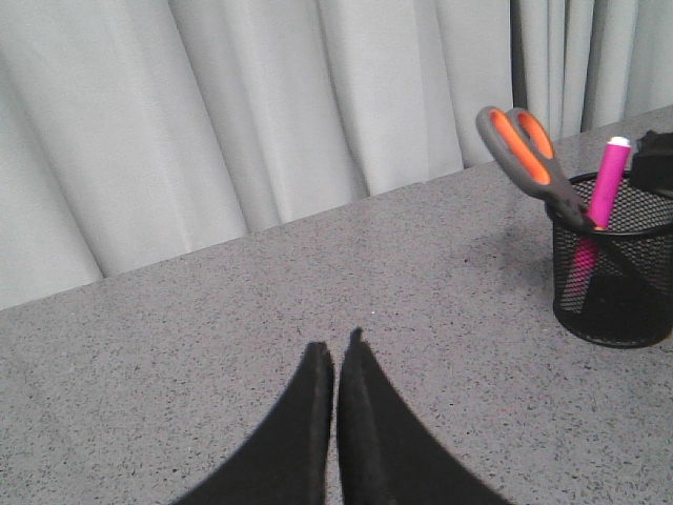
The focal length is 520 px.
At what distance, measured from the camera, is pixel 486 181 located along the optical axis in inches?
24.41

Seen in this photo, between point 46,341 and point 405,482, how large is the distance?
49.0 centimetres

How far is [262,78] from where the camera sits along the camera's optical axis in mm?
510

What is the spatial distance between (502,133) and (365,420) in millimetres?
284

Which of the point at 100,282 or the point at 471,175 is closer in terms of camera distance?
the point at 100,282

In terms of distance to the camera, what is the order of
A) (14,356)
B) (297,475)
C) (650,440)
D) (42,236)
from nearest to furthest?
(297,475) < (650,440) < (14,356) < (42,236)

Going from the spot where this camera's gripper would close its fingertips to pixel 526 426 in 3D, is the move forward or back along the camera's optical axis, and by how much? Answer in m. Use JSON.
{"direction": "forward", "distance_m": 0.210}

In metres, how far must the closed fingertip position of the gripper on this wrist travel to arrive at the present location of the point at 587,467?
0.251

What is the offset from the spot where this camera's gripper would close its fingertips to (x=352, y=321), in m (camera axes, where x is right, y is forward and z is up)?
(0.014, 0.319, -0.042)

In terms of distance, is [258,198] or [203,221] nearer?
[203,221]

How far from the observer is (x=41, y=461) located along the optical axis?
0.356 m

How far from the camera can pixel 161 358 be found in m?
0.429

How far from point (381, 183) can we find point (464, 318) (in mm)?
252

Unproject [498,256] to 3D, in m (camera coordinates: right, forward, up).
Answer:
(0.152, 0.487, -0.023)

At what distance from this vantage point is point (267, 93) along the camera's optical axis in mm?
519

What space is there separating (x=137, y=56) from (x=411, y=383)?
352 mm

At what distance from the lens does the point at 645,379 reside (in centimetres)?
34.3

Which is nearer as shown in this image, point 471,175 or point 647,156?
point 647,156

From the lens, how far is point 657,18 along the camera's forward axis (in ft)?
2.301

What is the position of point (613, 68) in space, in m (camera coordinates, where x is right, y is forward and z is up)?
(0.368, 0.697, 0.217)

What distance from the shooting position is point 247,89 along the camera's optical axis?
1.724ft

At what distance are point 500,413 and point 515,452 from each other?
0.096ft

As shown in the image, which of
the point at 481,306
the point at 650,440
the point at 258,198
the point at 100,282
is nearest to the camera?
the point at 650,440

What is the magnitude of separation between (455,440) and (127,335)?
0.294m

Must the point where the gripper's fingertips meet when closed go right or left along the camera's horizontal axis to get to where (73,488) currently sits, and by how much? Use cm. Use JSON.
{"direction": "left", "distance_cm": 16.8}

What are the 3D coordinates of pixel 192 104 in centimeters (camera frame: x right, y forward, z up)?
(-13.8, 50.0, 12.2)

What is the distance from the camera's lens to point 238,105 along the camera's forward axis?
1.778ft
